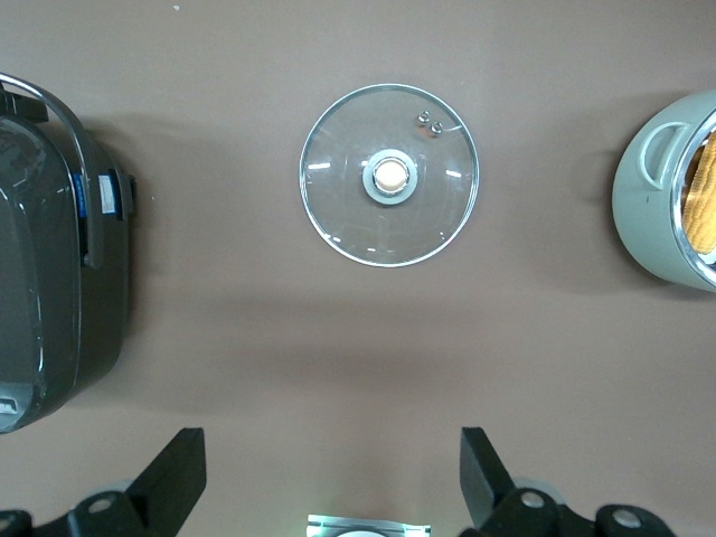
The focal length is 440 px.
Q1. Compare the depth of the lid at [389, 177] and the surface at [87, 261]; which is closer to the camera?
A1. The surface at [87, 261]

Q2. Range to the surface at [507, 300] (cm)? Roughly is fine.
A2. 62 cm

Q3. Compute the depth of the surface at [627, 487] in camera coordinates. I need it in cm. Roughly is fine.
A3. 67 cm

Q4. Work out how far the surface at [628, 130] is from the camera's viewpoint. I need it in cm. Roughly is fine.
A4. 57 cm

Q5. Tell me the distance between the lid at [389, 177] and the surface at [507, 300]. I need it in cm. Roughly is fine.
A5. 24 cm

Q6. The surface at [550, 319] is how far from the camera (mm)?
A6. 621 mm

